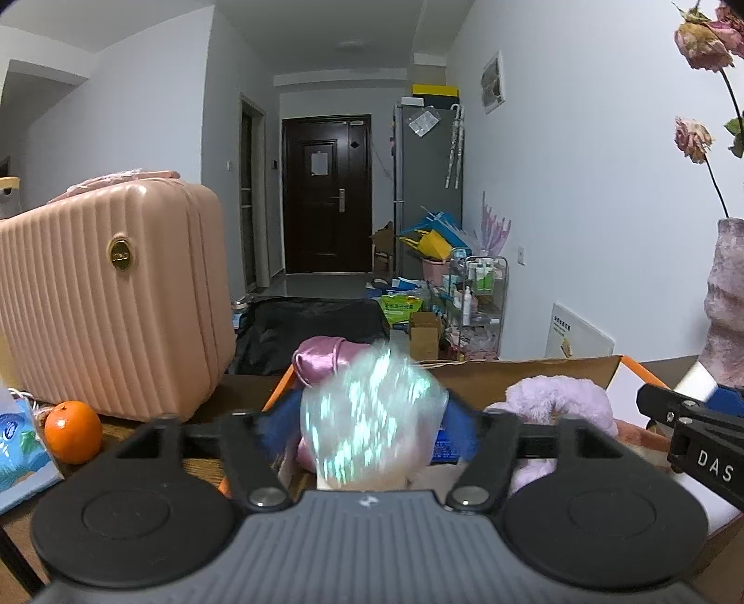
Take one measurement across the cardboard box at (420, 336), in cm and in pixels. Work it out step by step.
Real size ~ 16.9 cm
Edge pixels: (410, 336), (440, 336)
Size in the image = 440 - 410 = 30 px
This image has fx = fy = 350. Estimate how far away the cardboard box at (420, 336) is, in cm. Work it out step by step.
Distance = focal length * real size / size in the image = 350 * 16.9 / 30 = 197.2 cm
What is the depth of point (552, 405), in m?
0.155
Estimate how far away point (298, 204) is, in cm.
429.5
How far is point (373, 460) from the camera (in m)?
0.111
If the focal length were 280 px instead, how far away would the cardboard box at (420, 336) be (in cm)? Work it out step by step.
Distance = focal length * real size / size in the image = 280 * 16.9 / 30 = 157.7 cm
